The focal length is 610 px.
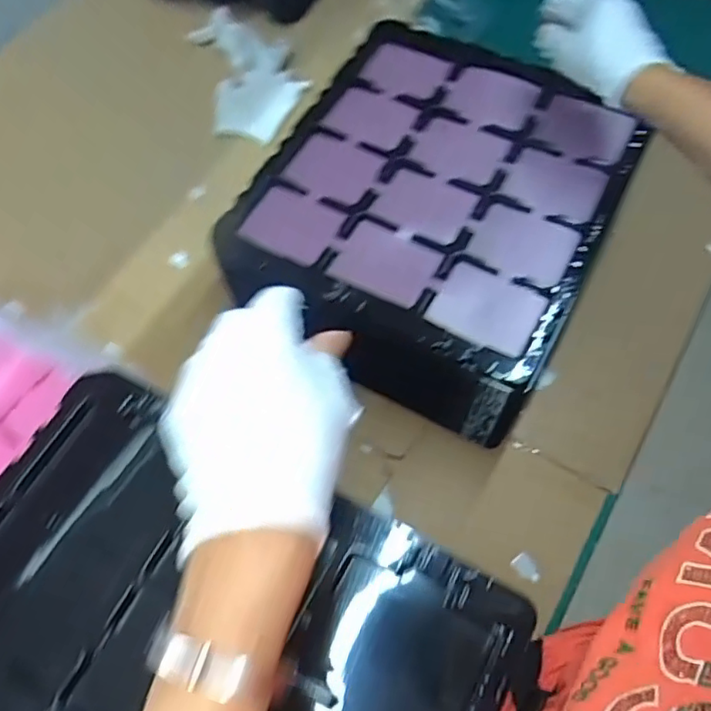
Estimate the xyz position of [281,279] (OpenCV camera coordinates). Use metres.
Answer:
(-0.071, -0.072, 0.586)

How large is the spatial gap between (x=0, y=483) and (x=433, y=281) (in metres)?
0.38

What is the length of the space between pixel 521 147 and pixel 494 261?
0.474 ft

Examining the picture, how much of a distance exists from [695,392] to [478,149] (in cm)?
34.3

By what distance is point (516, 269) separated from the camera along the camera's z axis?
0.56m

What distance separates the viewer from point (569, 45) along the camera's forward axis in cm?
56.1

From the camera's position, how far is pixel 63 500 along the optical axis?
399 millimetres

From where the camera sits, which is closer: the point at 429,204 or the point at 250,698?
the point at 250,698

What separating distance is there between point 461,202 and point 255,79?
0.42 m

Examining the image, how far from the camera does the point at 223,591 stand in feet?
0.73

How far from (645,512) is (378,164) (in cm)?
46.0

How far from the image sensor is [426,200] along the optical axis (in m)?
0.60

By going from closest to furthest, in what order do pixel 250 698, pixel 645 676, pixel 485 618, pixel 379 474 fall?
pixel 250 698
pixel 645 676
pixel 485 618
pixel 379 474

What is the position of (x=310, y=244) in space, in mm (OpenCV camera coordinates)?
(-44, -109, 600)

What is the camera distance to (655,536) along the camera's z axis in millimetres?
637

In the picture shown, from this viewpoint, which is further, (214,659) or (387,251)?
(387,251)

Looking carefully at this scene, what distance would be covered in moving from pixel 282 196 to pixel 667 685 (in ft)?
1.69

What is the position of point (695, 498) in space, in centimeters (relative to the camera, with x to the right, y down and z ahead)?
(36.1, 15.2, 64.2)

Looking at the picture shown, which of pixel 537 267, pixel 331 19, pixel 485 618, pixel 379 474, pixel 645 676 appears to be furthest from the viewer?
pixel 331 19

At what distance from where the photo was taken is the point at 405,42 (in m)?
0.69

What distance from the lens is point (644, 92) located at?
48.8cm

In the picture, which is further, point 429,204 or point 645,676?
point 429,204

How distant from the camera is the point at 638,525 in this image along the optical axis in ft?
2.11
